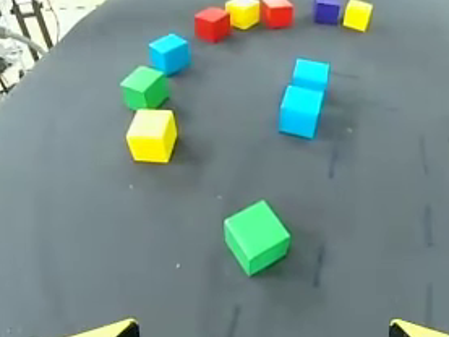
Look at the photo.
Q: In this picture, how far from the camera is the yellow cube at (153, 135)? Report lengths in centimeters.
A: Roughly 23.9 cm
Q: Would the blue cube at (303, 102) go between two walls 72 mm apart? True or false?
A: True
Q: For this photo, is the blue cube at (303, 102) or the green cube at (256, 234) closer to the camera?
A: The green cube
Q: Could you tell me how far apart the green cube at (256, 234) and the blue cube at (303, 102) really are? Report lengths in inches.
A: Roughly 4.8 in
